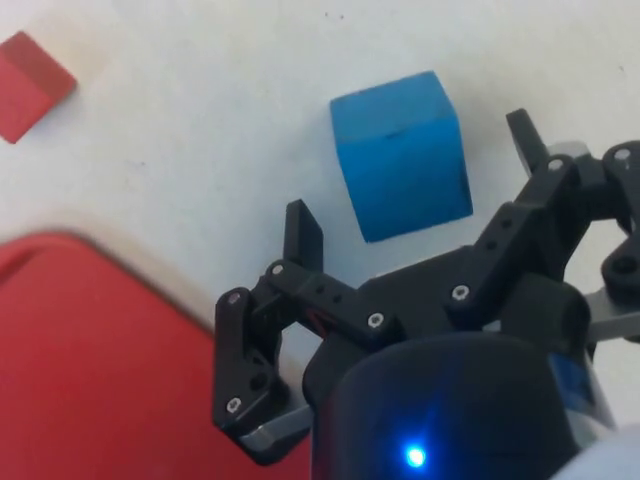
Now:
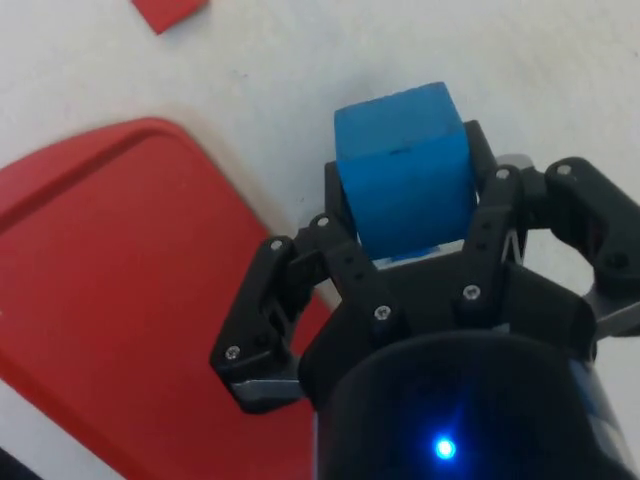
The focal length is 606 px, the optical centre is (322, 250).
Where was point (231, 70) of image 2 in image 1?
[122, 161]
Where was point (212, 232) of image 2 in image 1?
[145, 339]
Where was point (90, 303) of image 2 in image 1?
[25, 431]
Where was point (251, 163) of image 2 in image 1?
[173, 259]
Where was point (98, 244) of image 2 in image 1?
[15, 372]
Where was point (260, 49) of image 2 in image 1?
[151, 132]
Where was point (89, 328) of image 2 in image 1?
[31, 456]
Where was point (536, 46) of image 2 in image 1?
[495, 76]
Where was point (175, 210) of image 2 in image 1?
[95, 323]
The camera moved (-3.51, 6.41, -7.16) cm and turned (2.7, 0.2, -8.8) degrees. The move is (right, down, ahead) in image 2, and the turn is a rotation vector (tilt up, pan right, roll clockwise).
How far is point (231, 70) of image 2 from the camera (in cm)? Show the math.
Match in image 1: (122, 161)
Lens distortion: small
Corrected for the turn = (122, 161) rotated by (-2.7, -0.2, 8.8) degrees = (135, 160)
Parallax in x = 135 - 231 = -96 px
Pixels from centre = 135 - 322 = -187 px
Depth = (focal length * move right - pixels from centre * move ahead) / parallax = (606 * (-3.51) - (-187) * (-7.16)) / (-96) = (-2127.06 - 1338.92) / (-96) = -3465.98 / (-96) = 36.1 cm
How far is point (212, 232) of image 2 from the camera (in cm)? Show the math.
Match in image 1: (145, 339)
Lens distortion: small
Corrected for the turn = (145, 339) rotated by (-2.7, -0.2, 8.8) degrees = (128, 340)
Parallax in y = 340 - 232 = 108 px
Pixels from centre = 340 - 250 = 90 px
Depth = (focal length * move down - pixels from centre * move ahead) / parallax = (606 * 6.41 - 90 * (-7.16)) / 108 = (3884.46 - (-644.4)) / 108 = 4528.86 / 108 = 41.9 cm
